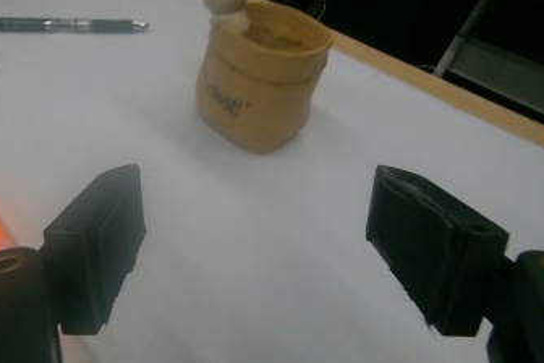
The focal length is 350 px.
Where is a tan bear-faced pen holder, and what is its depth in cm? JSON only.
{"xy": [264, 62], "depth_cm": 20.4}
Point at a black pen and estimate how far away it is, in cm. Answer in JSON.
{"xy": [7, 25], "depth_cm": 32.3}
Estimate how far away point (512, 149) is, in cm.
29.6
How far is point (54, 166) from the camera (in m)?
0.218
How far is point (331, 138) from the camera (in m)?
0.274
